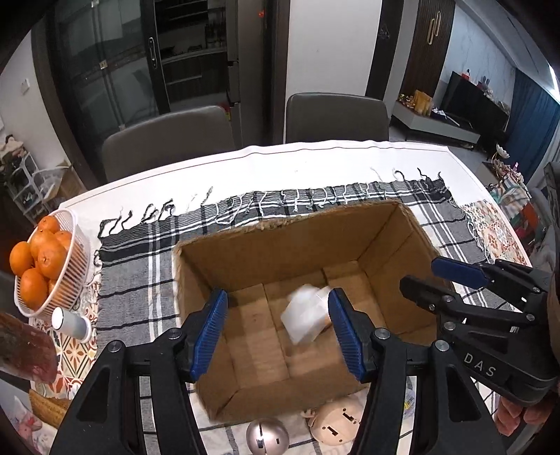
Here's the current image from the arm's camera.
Prompt: Given the spot at pixel column 187, row 182 and the spot at pixel column 315, row 134, return the one farther from the camera. Tell me briefly.
Response: The spot at pixel column 315, row 134 is the farther one.

Prompt: Which one is closer to the lens, the spot at pixel column 309, row 70 or the spot at pixel column 241, row 236, in this image? Tell me briefly.
Response: The spot at pixel column 241, row 236, by the look of it.

Prompt: hey which is further back, the spot at pixel column 265, row 306 or the spot at pixel column 194, row 249
Tell me briefly.
Response: Looks like the spot at pixel column 265, row 306.

Prompt: I need the actual distance from the spot at pixel column 307, row 240 to the spot at pixel column 315, row 134, not the on-screen one. (Unit: cm) Tell me briefly.
Response: 46.1 cm

Prompt: How far away does the spot at pixel column 307, row 240 sit from the point where this was shot? (Unit: cm) Tell me briefly.
Response: It's about 23.2 cm away.

Prompt: Between the spot at pixel column 241, row 236 and the spot at pixel column 309, row 70, how far is it? (Unit: cm) Tell me briefly.
Response: That's roughly 130.9 cm.

Prompt: Roughly how far is the spot at pixel column 265, row 306 from the spot at pixel column 194, row 249 in the actual scene? (Unit: cm) Tell me briefly.
Response: Close to 13.8 cm.

